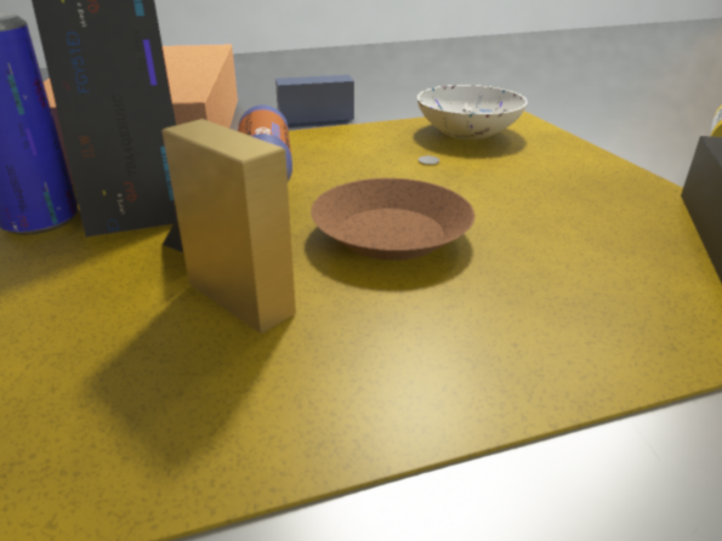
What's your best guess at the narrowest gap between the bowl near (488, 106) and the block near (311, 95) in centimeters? Around 7.4 cm.
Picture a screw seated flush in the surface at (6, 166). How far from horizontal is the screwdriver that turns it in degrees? Around 0°.
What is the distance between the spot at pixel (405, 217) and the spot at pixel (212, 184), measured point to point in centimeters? Around 16.8 cm.
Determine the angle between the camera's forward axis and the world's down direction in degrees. Around 58°.
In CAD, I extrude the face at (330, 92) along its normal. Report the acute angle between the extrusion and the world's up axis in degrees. Around 90°.
